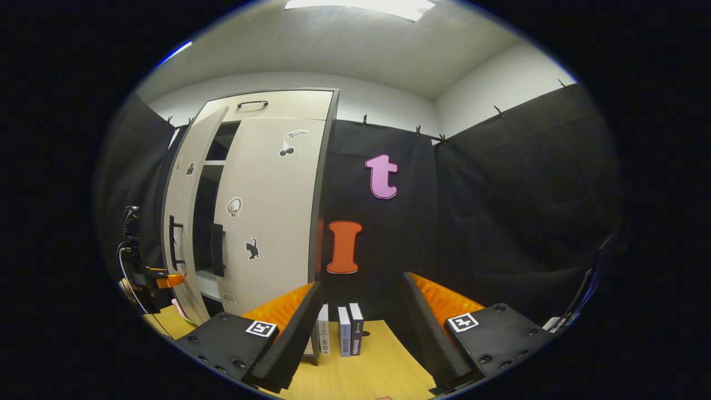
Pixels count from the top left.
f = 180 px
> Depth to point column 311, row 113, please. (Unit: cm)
In camera coordinates, point column 311, row 113 has a depth of 47 centimetres.
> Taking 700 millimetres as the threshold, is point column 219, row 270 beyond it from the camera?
nope
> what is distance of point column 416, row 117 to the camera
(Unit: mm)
Point column 416, row 117 lies at roughly 1852 millimetres from the camera.
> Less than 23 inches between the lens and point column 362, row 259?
nope
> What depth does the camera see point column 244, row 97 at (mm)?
The estimated depth of point column 244, row 97 from the camera is 462 millimetres.
